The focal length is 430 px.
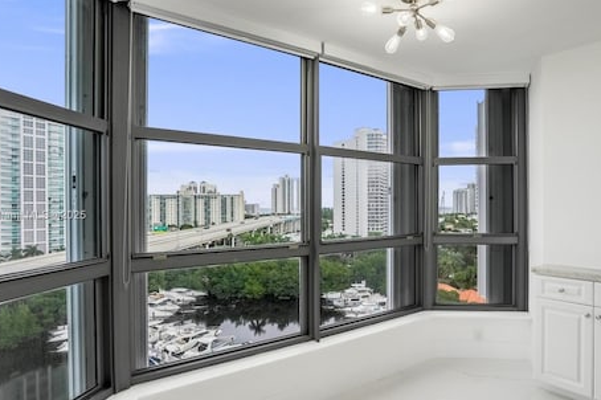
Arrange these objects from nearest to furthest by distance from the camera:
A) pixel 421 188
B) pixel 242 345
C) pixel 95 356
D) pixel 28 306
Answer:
pixel 28 306 < pixel 95 356 < pixel 242 345 < pixel 421 188

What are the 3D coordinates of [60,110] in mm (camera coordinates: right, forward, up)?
(-1034, 1984, 385)

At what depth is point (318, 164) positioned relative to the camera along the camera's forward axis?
3069mm

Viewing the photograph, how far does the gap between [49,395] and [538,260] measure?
10.9ft

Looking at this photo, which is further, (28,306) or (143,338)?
(143,338)

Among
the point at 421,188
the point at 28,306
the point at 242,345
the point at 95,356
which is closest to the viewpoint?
the point at 28,306

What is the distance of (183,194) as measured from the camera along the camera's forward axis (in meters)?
2.54

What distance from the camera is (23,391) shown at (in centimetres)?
184

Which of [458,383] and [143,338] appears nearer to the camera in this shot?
[143,338]

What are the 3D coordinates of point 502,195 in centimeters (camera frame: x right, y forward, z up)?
(183, 371, 4)

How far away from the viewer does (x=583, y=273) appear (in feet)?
8.58

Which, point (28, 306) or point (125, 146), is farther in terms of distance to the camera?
point (125, 146)

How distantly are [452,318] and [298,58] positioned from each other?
8.18ft

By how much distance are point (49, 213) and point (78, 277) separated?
311 mm

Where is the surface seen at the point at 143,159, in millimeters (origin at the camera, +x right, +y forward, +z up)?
(-842, 2425, 215)

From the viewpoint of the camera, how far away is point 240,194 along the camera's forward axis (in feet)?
9.08

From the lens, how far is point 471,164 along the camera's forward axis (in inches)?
146

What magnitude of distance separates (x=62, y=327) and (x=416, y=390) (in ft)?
7.46

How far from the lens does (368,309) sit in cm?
347

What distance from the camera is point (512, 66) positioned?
3.43 meters

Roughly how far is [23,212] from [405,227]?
9.17ft

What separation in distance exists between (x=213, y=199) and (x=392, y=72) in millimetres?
1827

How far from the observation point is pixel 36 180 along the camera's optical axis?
6.31 feet
